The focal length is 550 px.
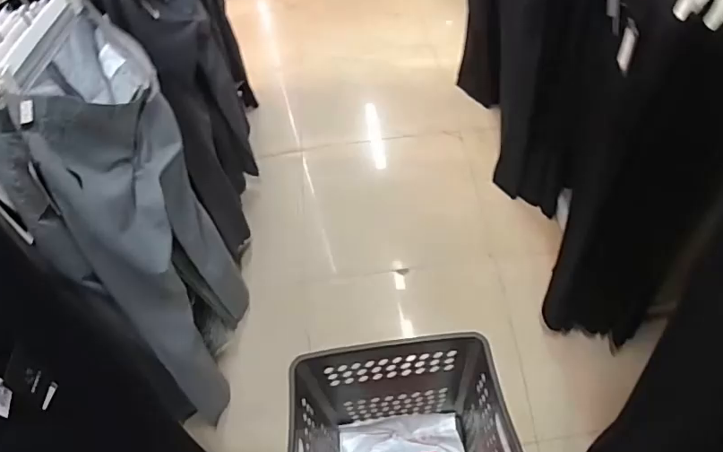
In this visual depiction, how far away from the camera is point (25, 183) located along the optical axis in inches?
29.18

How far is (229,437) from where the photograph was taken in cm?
146.4

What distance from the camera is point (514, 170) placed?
182.4 centimetres

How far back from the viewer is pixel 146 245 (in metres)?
0.974

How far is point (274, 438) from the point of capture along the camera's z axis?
4.810 feet

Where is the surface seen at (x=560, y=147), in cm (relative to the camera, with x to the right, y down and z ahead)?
(60.8, -26.1, 162.6)

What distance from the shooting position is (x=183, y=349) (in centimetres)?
125.4

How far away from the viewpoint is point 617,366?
1452 mm

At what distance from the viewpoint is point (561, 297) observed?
1.400 metres

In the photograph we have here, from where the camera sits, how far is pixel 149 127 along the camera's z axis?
103.3cm

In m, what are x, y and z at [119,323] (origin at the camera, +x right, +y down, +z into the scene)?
(-0.489, 0.181, 1.024)

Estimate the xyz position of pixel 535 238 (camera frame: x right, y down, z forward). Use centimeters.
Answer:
(56.6, 2.9, 174.7)
